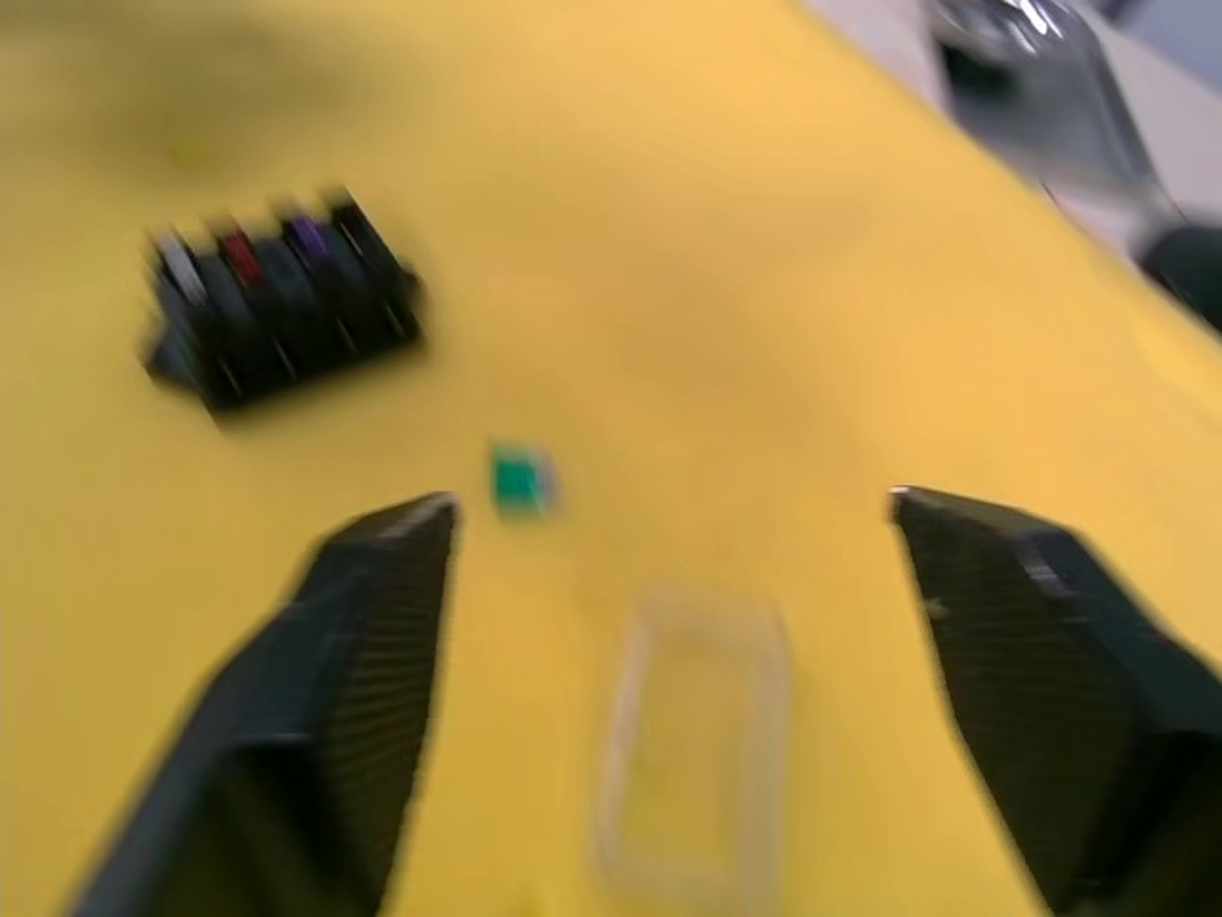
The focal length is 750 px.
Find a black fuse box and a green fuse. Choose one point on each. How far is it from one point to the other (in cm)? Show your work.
Black fuse box: at (264, 314), depth ≈ 19.4 cm
Green fuse: at (524, 478), depth ≈ 20.3 cm
Gap in the image plane ≈ 7.9 cm
Depth gap = 20.3 - 19.4 = 0.9 cm
Distance = √(gap in the image plane² + depth gap²) = √(7.9² + 0.9²) = 8.0 cm
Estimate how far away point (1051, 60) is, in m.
0.46
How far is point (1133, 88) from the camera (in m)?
0.46
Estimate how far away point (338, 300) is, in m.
0.20
